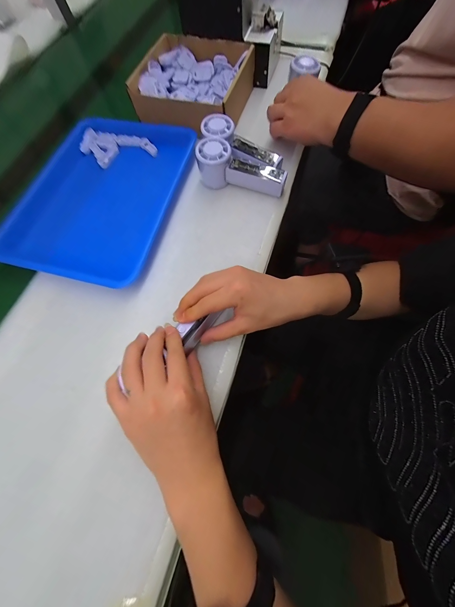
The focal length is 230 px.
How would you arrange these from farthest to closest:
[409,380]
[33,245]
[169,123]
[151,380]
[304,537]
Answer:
[304,537]
[169,123]
[33,245]
[409,380]
[151,380]

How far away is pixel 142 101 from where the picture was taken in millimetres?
430

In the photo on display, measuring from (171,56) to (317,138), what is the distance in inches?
14.96

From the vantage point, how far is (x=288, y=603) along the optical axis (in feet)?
0.778

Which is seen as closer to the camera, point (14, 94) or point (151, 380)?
point (151, 380)

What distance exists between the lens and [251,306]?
262mm

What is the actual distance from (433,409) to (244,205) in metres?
0.387

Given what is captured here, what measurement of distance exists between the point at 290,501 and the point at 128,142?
0.952 meters

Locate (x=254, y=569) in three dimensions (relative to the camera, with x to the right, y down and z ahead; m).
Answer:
(0.026, 0.245, 0.225)

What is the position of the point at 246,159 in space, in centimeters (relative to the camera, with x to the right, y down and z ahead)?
(3.3, -24.6, 38.3)

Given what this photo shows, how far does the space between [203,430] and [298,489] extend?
61.9cm

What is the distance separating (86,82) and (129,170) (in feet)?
2.177

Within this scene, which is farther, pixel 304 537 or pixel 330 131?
pixel 304 537

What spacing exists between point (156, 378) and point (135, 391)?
21 millimetres

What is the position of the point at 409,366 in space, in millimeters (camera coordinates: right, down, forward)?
(233, 80, 289)

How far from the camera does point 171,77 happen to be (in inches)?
18.00

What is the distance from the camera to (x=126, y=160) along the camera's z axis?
45.7 cm

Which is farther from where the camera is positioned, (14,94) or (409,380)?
(14,94)

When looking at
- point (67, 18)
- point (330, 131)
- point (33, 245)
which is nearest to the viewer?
point (330, 131)

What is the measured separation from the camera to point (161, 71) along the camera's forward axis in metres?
0.466

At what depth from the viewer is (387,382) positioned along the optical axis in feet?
1.076

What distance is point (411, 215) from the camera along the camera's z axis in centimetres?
47.3

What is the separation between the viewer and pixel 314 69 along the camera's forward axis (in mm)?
415
